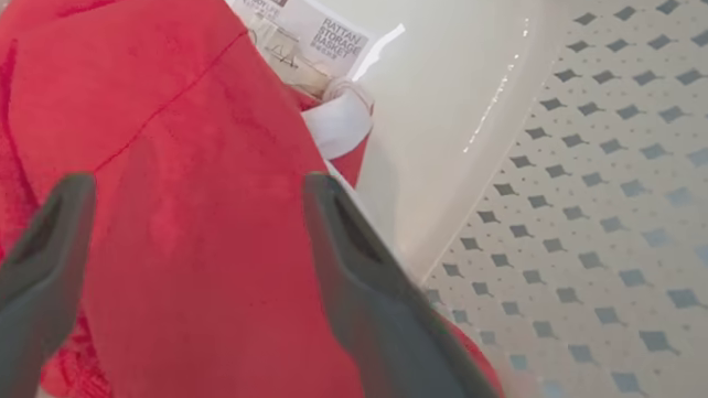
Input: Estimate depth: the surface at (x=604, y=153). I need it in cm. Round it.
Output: 18 cm.
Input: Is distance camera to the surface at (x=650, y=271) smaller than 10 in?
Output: Yep.
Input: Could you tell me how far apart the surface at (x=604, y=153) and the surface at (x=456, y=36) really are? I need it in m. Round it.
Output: 0.08 m.
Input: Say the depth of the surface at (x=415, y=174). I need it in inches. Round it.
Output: 9 in.
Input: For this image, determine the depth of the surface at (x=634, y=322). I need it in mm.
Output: 152 mm.
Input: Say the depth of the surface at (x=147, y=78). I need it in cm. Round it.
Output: 16 cm.
